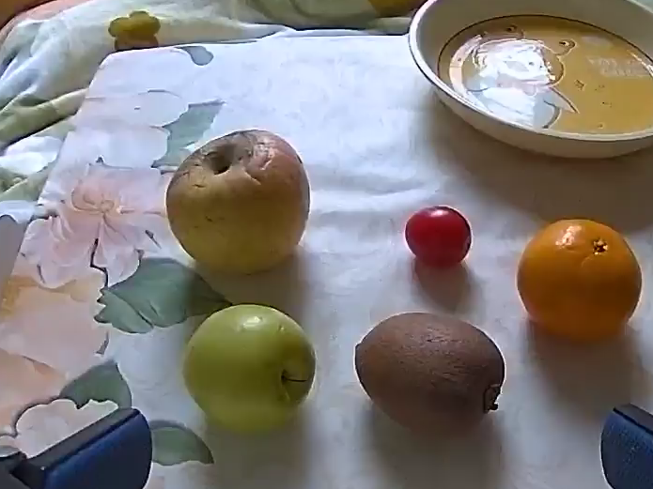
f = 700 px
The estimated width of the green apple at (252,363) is 0.051 meters.
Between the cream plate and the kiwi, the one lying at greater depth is the cream plate.
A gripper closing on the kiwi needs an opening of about 0.060 meters.
